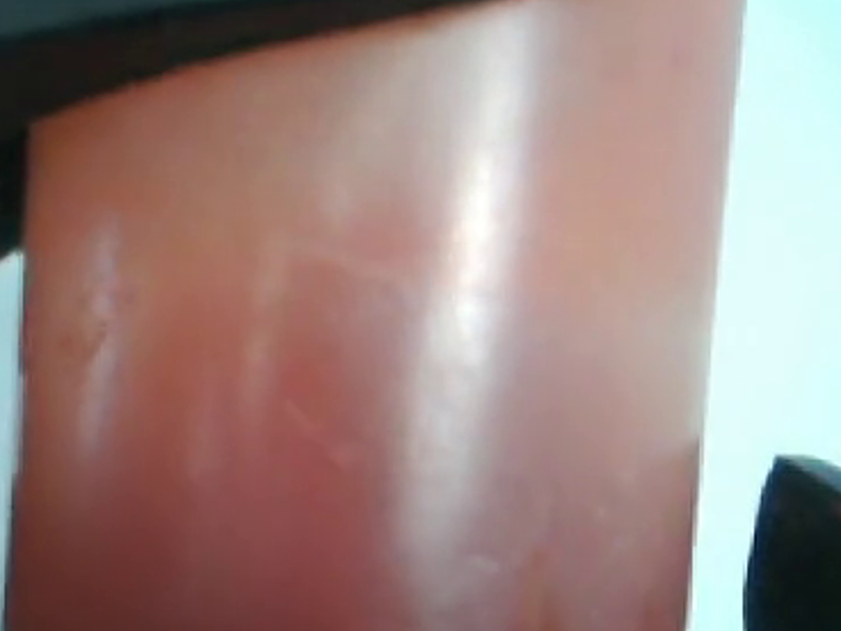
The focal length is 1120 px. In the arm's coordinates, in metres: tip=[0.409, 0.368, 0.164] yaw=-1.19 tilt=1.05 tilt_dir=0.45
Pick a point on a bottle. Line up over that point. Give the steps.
Bottle: pixel (364, 467)
Where the gripper would land: (285, 597)
Gap right in the picture ≈ 0.009 m
Gap up in the picture ≈ -0.006 m, after correcting for the viewing angle (in raw pixels, the point is above the landing spot)
Picture right, in the arm's axes = (cos(yaw), sin(yaw)) = (cos(-1.19), sin(-1.19)) = (0.372, -0.928)
Picture up, in the arm's axes = (-sin(yaw), cos(yaw)) = (0.928, 0.372)
Move = gap right × picture right + gap up × picture up = 0.009 × (0.372, -0.928) + (-0.006) × (0.928, 0.372) = (-0.002, -0.011) m
Goal = tip + move = (0.409, 0.368) + (-0.002, -0.011) = (0.407, 0.357) m
Distance to move = √((-0.002)² + (-0.011)²) = 0.011 m
Lined up already (within 0.02 m)? 0.011 < 0.02, so yes
